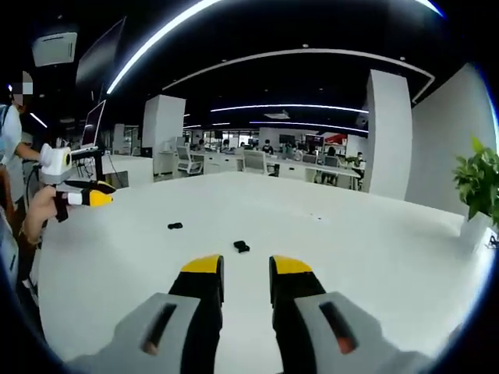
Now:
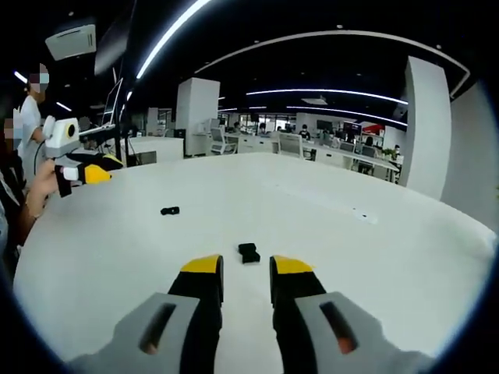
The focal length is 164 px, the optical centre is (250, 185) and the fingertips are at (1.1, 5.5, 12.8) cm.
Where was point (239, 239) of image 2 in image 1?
[233, 239]
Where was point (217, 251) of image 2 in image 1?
[217, 251]
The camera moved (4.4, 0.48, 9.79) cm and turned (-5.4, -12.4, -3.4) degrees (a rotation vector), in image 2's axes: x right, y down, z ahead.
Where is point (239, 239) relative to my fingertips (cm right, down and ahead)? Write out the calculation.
Match in image 1: (233, 239)
Lens distortion: small
Corrected for the turn = (233, 239) rotated by (5.4, 12.4, 3.4) degrees = (266, 222)
Parallax in x = 266 − 239 = 27 px
Pixels from centre = 266 − 250 = 16 px
Depth = (focal length × move right − pixels from centre × move ahead) / parallax = (164 × 4.4 − 16 × 9.79) / 27 = (721.6 − 156.64) / 27 = 564.96 / 27 = 20.9 cm
Right of the camera ≈ -1.4 cm
Down from the camera ≈ 7.2 cm
From the fingertips = (right, down, depth) − fingertips = (-1.4, 7.2, 20.9) − (1.1, 5.5, 12.8) = (-2.5, 1.7, 8.1) cm
Would the fingertips close on that exact spot? no
